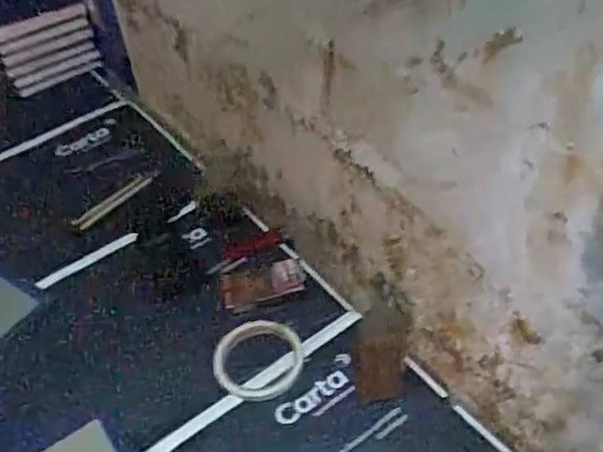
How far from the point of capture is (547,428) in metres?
0.557

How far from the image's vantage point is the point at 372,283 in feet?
2.329

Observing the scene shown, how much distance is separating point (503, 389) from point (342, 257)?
0.256 metres

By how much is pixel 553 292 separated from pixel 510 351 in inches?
3.96

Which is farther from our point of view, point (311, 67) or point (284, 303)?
point (284, 303)

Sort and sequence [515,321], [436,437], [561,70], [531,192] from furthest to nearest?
[436,437], [515,321], [531,192], [561,70]

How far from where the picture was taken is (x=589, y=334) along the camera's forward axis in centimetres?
45.5

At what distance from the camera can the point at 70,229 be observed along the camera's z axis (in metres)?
0.931

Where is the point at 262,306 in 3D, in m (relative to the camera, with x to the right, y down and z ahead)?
(-0.046, 0.093, 0.747)

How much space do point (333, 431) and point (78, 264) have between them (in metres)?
0.419

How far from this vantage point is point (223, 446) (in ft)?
2.108

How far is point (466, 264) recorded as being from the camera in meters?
0.562

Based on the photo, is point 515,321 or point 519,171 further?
point 515,321

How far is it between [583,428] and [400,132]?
289mm

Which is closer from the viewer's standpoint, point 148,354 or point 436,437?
point 436,437

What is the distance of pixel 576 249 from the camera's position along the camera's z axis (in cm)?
43.0

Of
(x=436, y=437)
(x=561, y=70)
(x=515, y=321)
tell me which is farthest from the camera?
(x=436, y=437)

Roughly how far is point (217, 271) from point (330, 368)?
218 mm

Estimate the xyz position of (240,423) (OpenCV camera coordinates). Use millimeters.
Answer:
(-63, 203, 657)

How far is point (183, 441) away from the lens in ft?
2.122

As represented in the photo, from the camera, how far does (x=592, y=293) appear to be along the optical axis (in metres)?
0.435

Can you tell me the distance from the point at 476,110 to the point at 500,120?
0.074ft

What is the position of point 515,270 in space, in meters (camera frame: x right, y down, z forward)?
(0.171, 0.035, 0.502)
